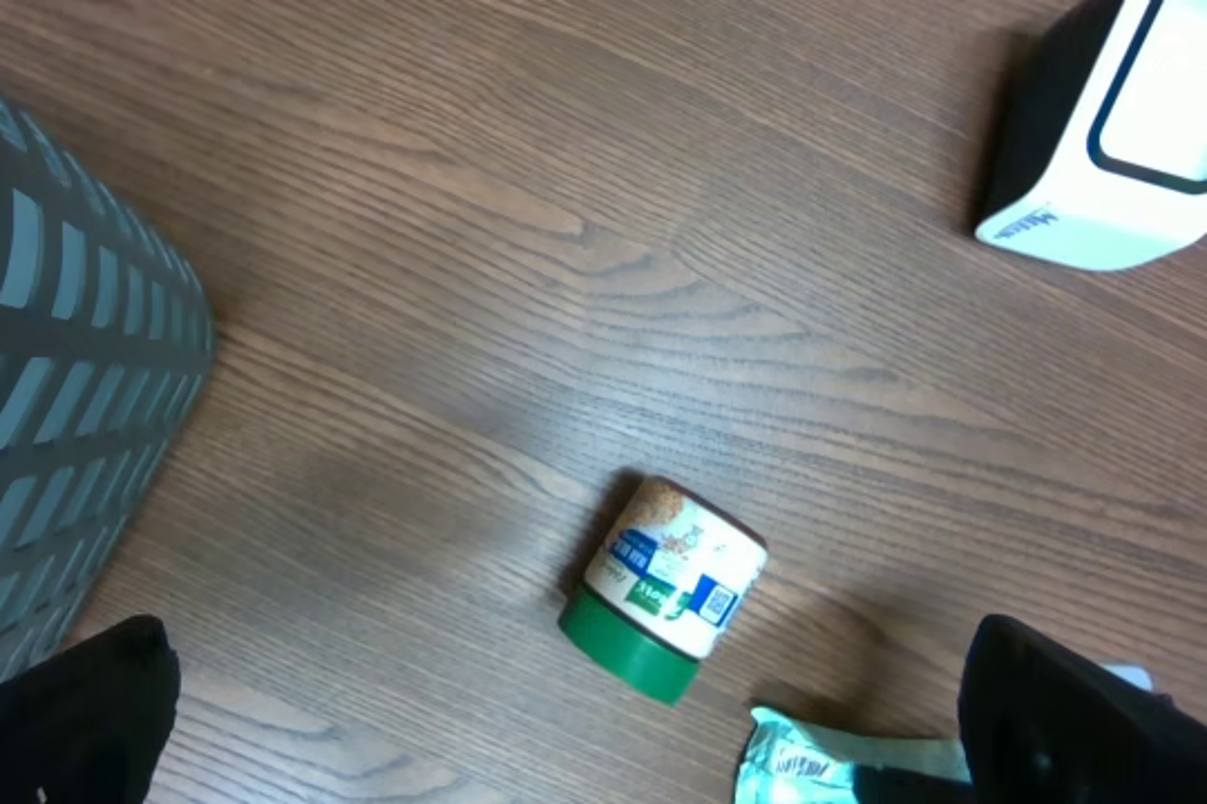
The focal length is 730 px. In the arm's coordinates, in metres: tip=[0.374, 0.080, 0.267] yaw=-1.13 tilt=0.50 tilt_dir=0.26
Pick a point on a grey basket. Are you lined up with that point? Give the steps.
Grey basket: pixel (14, 358)
Going straight down, the gripper lands at: (474, 486)
Offset right in the picture ≈ -0.107 m
Offset up in the picture ≈ 0.045 m
Picture right, in the arm's axes = (cos(yaw), sin(yaw)) = (cos(-1.13), sin(-1.13)) = (0.427, -0.904)
Picture up, in the arm's axes = (-sin(yaw), cos(yaw)) = (0.904, 0.427)
Move = offset right × picture right + offset up × picture up = -0.107 × (0.427, -0.904) + 0.045 × (0.904, 0.427) = (-0.005, 0.116) m
Goal = tip + move = (0.374, 0.080) + (-0.005, 0.116) = (0.369, 0.196) m
Distance to move = √((-0.005)² + 0.116²) = 0.116 m
Lined up (within 0.02 m)? 0.116 ≥ 0.02, so no
